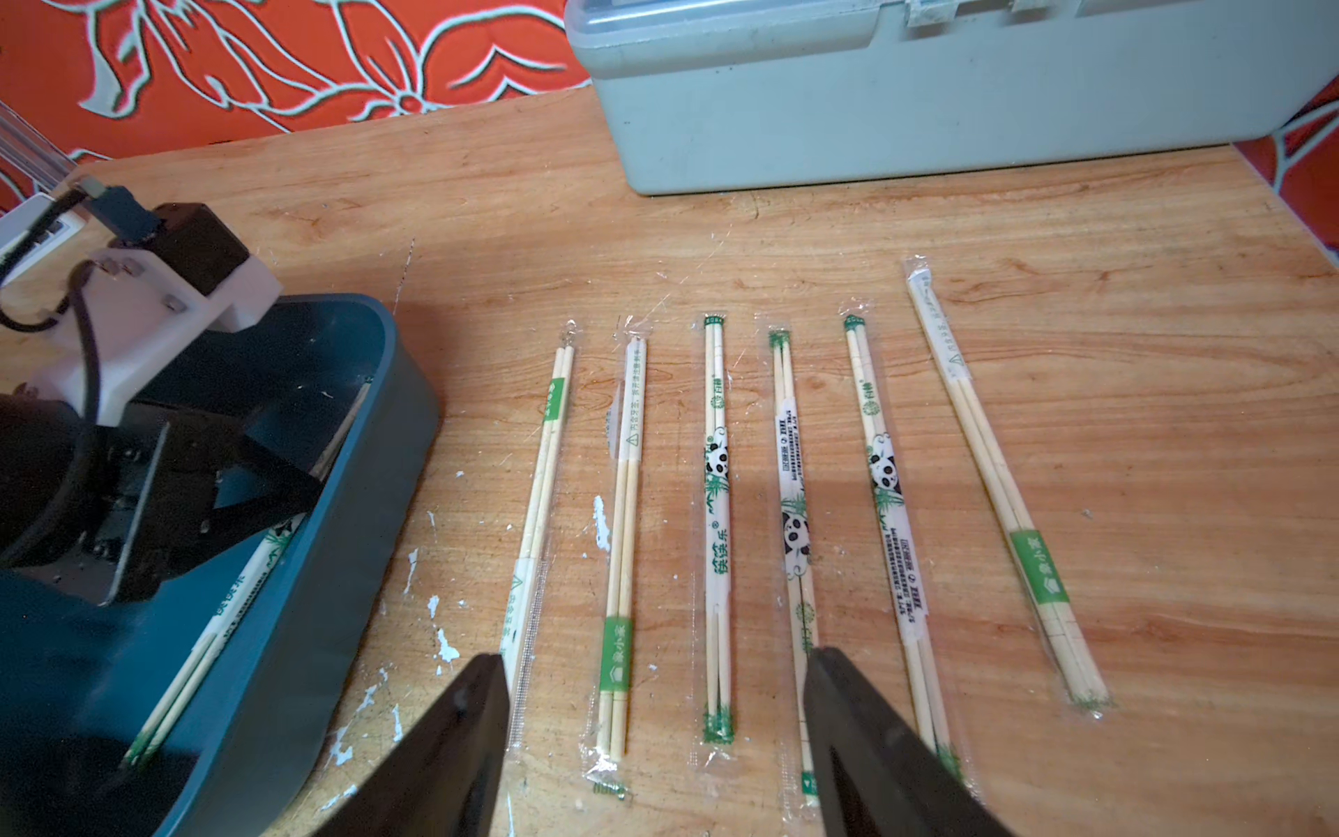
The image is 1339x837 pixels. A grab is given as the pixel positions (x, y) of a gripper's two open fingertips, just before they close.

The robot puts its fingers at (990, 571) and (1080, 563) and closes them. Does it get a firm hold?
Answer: Yes

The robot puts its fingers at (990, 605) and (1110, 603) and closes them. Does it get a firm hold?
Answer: Yes

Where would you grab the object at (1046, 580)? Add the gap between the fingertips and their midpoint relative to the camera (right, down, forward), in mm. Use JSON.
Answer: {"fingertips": [[999, 584], [1084, 584]], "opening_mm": 31, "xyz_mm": [159, 68, 193]}

